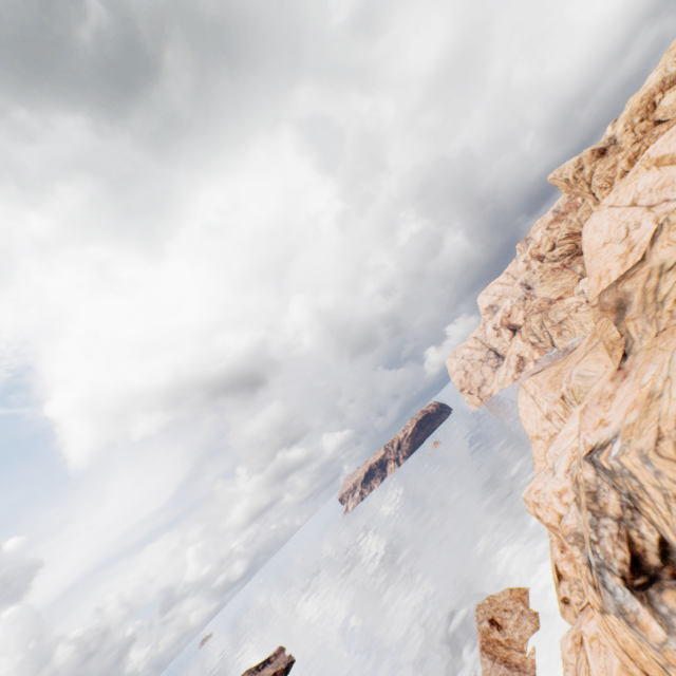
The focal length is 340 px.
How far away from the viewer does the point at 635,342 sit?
64.4 feet

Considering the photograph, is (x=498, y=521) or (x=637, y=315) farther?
(x=498, y=521)

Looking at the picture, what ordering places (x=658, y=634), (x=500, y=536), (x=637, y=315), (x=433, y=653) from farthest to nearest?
(x=500, y=536)
(x=433, y=653)
(x=637, y=315)
(x=658, y=634)

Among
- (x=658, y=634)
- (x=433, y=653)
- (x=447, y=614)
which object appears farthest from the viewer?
(x=447, y=614)

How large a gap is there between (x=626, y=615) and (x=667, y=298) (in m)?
14.7

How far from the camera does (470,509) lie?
77.6 meters

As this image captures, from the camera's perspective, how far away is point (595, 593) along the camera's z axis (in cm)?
1330

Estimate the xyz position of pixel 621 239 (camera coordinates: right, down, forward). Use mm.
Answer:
(24529, -8542, 29234)

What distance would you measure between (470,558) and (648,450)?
216 feet

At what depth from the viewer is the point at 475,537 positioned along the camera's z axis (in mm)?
65562

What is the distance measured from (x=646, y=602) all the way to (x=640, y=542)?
5.22 ft

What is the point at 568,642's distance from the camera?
1030 inches

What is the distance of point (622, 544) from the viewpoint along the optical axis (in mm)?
10898

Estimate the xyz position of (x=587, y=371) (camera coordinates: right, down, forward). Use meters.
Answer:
(19.47, 2.59, 26.34)

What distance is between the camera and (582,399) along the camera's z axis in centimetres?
2594

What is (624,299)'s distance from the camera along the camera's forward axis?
21.5 m

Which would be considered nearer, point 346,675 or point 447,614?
point 447,614

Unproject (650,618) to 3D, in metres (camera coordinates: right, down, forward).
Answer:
(9.08, 8.16, 9.84)

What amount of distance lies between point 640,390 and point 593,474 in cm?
341

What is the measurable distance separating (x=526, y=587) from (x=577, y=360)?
34199 mm

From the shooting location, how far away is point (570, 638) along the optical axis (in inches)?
1027

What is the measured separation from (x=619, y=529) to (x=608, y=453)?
2961 mm

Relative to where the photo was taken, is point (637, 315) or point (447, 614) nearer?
point (637, 315)
